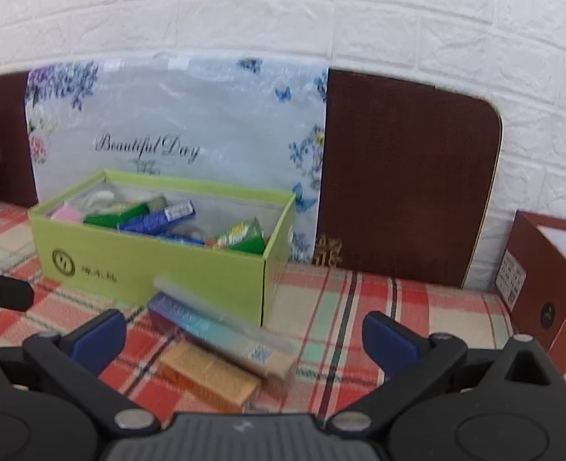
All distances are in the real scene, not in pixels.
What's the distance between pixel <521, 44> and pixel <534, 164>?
approx. 15.0 cm
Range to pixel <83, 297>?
approx. 36.5 cm
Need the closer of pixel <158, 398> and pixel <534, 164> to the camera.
pixel <158, 398>
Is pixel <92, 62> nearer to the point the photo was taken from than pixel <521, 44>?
nope
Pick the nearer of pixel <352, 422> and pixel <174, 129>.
pixel <352, 422>
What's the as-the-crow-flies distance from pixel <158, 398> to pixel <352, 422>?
approx. 25.7 cm
